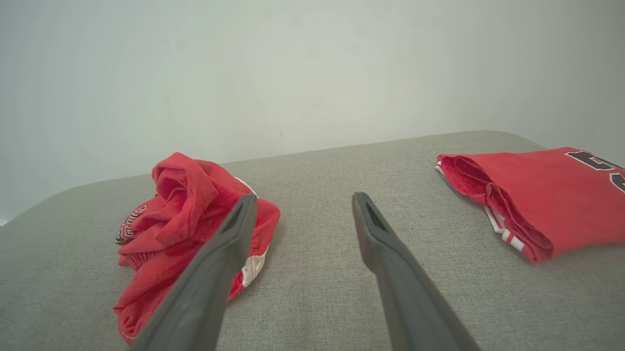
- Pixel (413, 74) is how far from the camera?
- 0.568m.
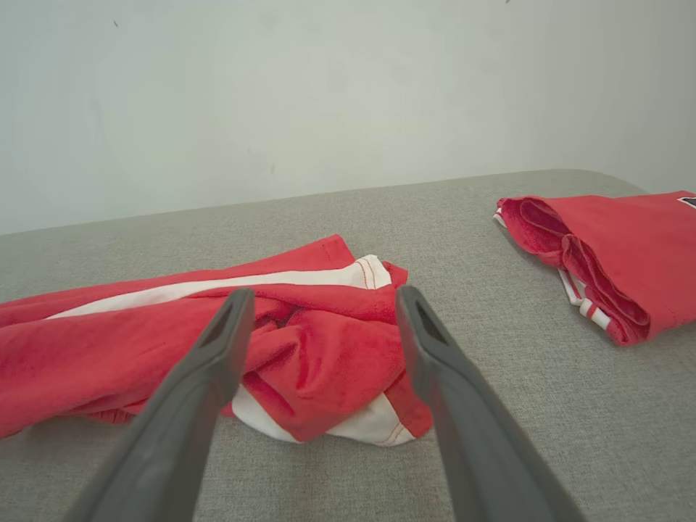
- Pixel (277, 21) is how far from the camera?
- 0.544m.
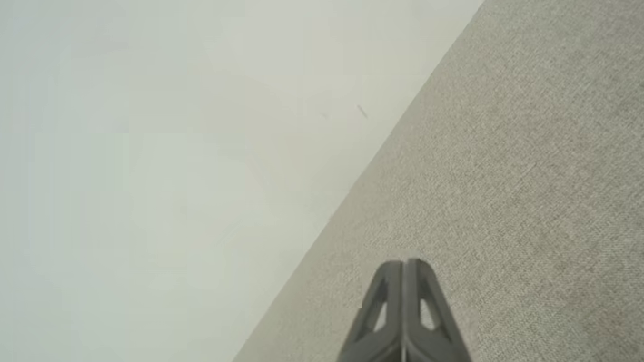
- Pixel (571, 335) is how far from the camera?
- 0.163m.
